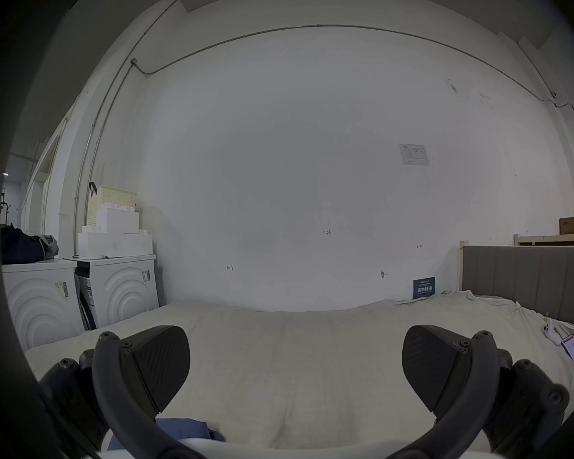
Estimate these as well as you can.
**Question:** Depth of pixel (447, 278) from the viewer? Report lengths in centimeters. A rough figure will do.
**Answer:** about 99 cm

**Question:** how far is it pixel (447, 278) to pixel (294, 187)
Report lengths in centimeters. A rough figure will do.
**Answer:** about 122 cm

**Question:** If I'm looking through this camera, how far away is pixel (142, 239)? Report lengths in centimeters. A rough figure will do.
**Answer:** about 115 cm

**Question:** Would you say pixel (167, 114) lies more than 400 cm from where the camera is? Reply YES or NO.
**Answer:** NO

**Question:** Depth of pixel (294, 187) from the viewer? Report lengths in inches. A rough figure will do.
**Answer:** about 47 in

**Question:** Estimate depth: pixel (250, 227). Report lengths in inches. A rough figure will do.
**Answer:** about 48 in

